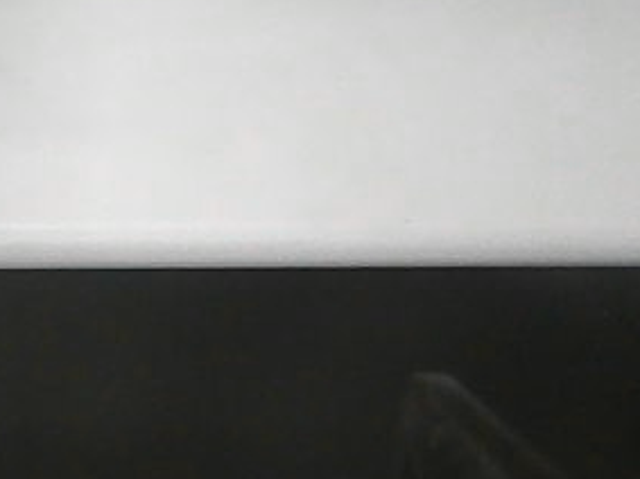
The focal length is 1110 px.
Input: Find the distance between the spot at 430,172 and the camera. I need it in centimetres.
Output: 36.1
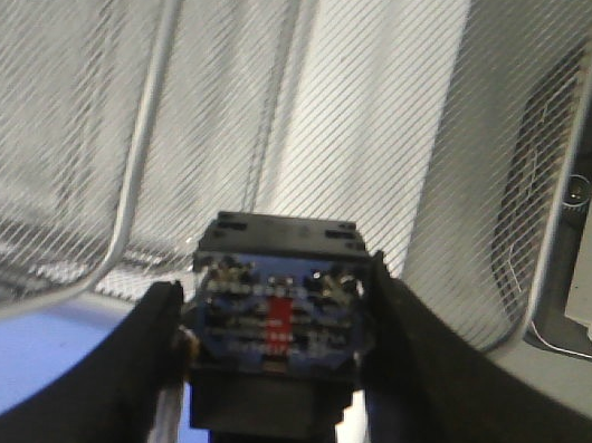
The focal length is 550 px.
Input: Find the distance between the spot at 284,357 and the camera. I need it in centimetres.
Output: 10.9
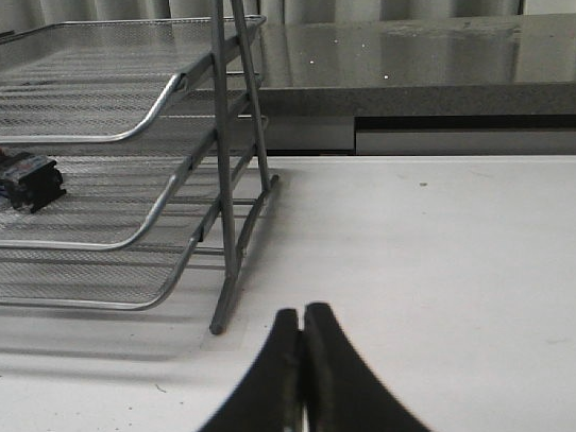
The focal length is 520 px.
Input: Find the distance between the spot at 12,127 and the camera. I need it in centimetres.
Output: 35.3
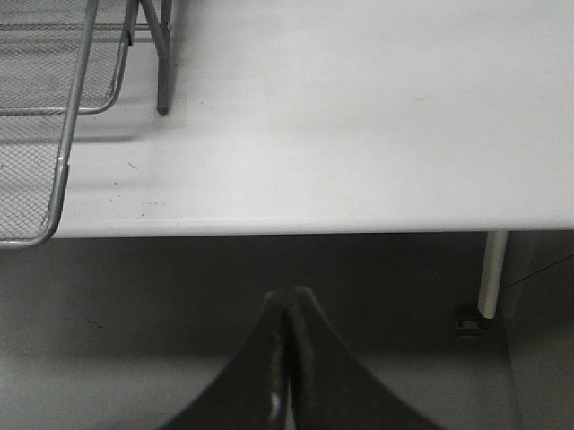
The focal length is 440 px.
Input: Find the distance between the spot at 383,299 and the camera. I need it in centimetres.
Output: 107.1
